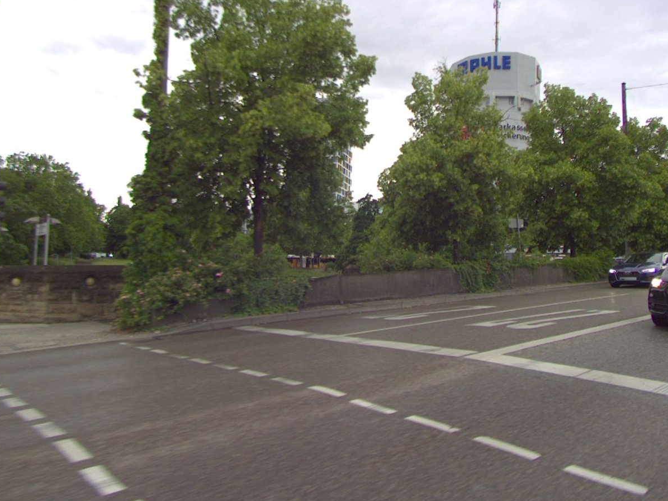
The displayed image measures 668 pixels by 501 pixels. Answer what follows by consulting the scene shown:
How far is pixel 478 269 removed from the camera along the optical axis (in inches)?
760

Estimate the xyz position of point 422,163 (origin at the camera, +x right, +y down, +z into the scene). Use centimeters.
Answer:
(292, -275, 1822)

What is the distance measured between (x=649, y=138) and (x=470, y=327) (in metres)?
31.2

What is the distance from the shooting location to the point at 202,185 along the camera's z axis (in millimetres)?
15026

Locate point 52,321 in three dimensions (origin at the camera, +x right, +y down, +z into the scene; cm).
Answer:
(-744, 181, 1456)

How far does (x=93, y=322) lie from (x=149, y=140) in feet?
16.1

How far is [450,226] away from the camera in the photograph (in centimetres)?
2012

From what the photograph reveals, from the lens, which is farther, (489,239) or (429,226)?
(489,239)

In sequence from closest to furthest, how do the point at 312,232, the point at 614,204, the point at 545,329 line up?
the point at 545,329 < the point at 312,232 < the point at 614,204

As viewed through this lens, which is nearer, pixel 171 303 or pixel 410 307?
pixel 171 303

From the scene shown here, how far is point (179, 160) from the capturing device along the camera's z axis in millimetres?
13259

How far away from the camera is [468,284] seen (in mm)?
19000

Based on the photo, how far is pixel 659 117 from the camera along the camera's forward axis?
3513 centimetres

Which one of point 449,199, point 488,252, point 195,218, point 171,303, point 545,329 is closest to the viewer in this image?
point 545,329

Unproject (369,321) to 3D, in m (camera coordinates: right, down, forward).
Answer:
(0.76, 1.47, 12.02)

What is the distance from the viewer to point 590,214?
1015 inches

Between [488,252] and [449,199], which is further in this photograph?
[488,252]

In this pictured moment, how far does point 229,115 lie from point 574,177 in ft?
60.9

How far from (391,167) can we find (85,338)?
11.9 metres

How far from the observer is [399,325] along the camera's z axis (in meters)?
11.0

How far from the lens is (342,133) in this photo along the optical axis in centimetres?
1407

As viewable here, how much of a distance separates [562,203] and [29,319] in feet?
73.8

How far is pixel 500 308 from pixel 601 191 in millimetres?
15758
